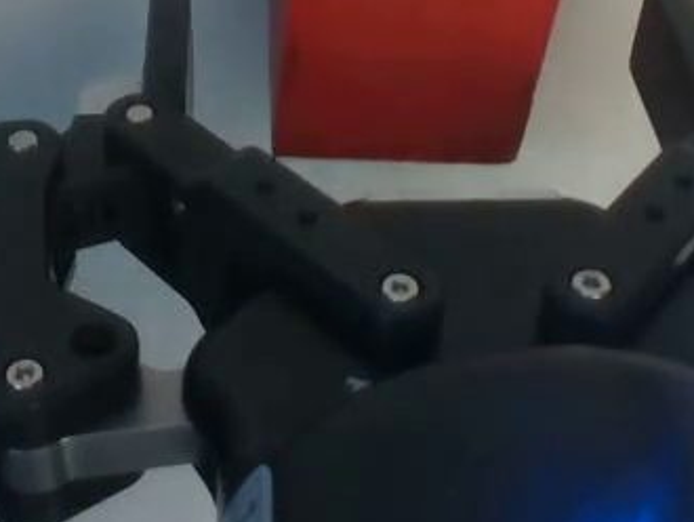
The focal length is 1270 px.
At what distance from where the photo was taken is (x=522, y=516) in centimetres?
10.9

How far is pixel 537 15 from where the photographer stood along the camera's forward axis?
0.765 feet

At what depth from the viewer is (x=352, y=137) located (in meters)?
0.25

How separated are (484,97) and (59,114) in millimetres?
113

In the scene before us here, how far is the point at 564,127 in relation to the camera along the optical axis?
31.8 centimetres

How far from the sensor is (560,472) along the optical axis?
0.367ft

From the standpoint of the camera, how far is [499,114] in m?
0.25

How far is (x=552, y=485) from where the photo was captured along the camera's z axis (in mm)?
111

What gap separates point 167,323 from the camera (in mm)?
363

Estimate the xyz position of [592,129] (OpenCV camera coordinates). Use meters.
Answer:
(0.060, -0.033, 0.319)

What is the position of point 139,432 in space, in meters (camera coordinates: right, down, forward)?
(-0.024, 0.020, 0.146)

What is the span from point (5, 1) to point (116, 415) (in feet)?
0.54

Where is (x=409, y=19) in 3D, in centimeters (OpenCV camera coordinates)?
(1.1, -4.4, 23.3)

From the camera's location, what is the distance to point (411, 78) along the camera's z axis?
0.794 feet

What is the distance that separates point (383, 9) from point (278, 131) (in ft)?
0.11
